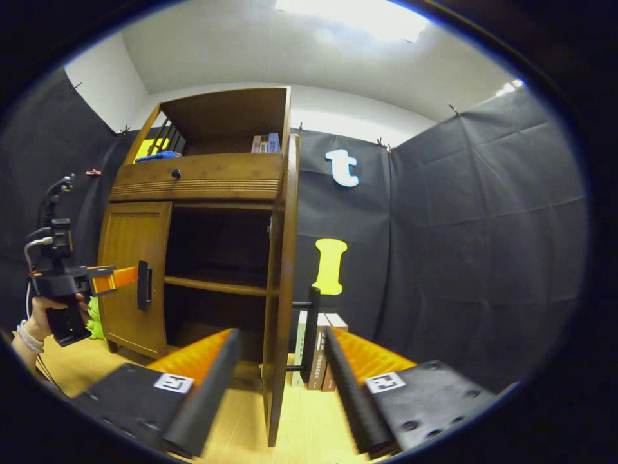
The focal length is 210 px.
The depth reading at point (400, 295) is 96.3 cm.
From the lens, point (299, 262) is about 101.8 cm away.
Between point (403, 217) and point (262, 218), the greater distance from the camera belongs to point (403, 217).
